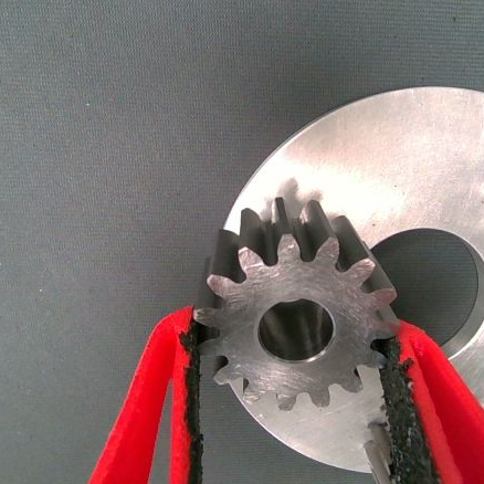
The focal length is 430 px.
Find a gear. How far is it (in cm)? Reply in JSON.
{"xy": [298, 309], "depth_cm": 9.8}
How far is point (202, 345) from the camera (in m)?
0.09
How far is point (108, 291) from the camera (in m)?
0.14
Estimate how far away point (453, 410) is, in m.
0.07
